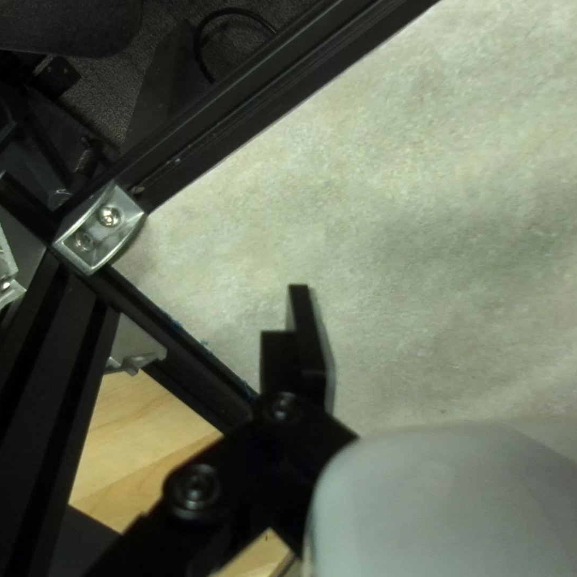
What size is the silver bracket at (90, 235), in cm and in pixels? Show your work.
True size ≈ 3.4 cm
Edges: (67, 258), (130, 197)
Apparent size = sqrt((130 - 67)^2 + (258 - 197)^2) = 88 px
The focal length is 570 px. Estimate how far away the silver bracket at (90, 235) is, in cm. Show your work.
Depth = focal length * true size / apparent size = 570 * 3.4 / 88 = 22.0 cm
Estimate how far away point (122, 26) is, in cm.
35.2
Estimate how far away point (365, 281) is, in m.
0.254
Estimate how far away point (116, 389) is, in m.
0.298
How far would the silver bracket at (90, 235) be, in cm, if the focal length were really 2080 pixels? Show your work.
Depth = focal length * true size / apparent size = 2080 * 3.4 / 88 = 80.4 cm
